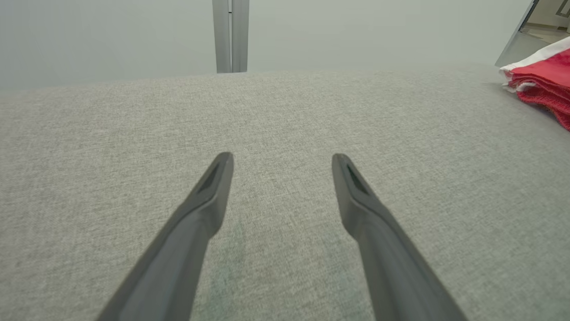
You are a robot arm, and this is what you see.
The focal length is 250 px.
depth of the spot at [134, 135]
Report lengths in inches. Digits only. 6.9
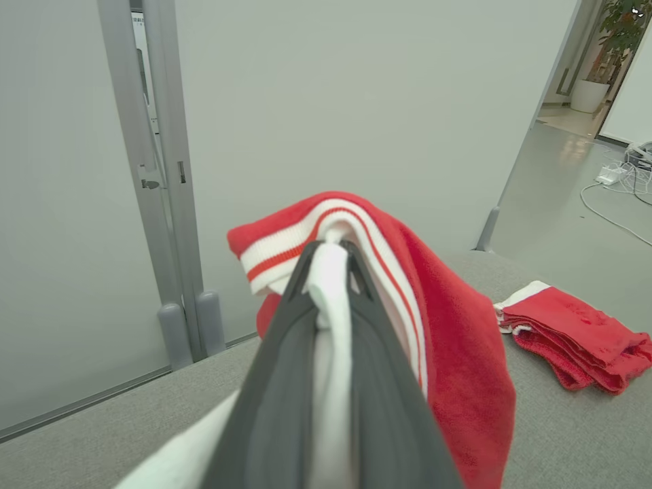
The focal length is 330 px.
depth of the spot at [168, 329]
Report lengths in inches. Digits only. 24.1
